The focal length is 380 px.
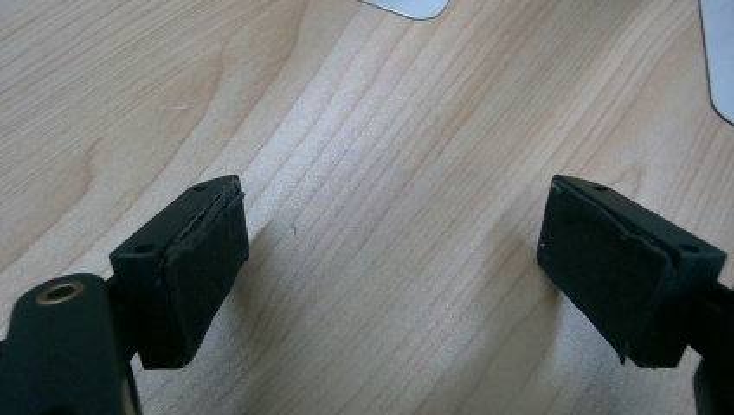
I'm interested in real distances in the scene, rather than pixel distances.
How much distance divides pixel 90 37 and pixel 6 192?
0.206 feet

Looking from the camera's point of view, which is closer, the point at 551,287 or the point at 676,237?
the point at 676,237

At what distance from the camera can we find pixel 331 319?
0.09 meters

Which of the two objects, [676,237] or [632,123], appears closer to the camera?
[676,237]

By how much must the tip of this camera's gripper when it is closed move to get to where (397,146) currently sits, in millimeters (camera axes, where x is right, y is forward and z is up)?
(-1, 4, 21)

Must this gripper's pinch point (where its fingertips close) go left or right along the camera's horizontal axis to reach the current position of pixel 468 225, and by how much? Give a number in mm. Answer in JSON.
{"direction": "right", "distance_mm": 18}

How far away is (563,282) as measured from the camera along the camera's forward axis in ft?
0.28

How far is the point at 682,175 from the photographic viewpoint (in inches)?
4.39

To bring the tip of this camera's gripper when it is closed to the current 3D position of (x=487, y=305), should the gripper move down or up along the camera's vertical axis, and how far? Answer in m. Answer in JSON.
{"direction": "down", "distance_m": 0.023}

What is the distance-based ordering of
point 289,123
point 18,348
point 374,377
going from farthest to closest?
point 289,123
point 374,377
point 18,348

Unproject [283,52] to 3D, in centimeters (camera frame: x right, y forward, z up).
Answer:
(-2.9, 13.1, 5.4)

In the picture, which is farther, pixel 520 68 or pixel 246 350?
pixel 520 68

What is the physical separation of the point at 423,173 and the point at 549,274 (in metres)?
0.04

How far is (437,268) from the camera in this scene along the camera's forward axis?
0.327ft

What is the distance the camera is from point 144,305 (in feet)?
0.20

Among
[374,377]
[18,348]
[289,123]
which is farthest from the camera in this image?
[289,123]

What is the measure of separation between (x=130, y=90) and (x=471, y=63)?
115 mm

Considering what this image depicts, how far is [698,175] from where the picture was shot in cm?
11.2

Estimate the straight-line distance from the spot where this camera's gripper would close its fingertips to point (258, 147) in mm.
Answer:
48

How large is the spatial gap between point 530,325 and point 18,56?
18.5 cm

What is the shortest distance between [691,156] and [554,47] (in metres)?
0.06

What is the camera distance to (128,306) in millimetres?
62

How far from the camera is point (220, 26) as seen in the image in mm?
136

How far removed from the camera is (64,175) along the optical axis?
0.363ft

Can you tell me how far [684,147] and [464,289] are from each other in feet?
0.28

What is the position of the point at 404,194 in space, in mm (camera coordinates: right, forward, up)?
(11, 109, 4)

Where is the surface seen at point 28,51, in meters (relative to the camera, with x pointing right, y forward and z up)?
(-0.119, 0.131, 0.055)
